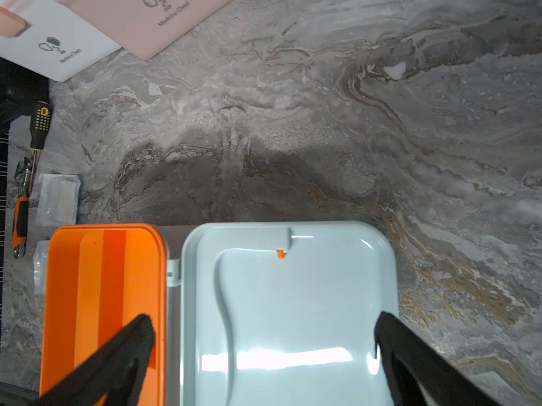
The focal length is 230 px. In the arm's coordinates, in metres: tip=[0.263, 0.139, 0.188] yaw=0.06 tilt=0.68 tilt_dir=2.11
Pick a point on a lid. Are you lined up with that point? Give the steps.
Lid: at (288, 289)
Where the gripper would land if lowered straight down: (310, 281)
Offset right in the picture ≈ -0.017 m
Offset up in the picture ≈ -0.007 m
Picture right, in the arm's axes = (cos(yaw), sin(yaw)) = (cos(0.06), sin(0.06)) = (0.998, 0.060)
Picture up, in the arm's axes = (-sin(yaw), cos(yaw)) = (-0.060, 0.998)
Move = offset right * picture right + offset up * picture up = -0.017 * (0.998, 0.060) + (-0.007) * (-0.060, 0.998) = (-0.017, -0.008) m
New position = tip + move = (0.263, 0.139) + (-0.017, -0.008) = (0.246, 0.131) m
Length of the move = sqrt((-0.017)^2 + (-0.008)^2) = 0.019 m
Lined up (within 0.02 m)? 0.019 < 0.02, so yes
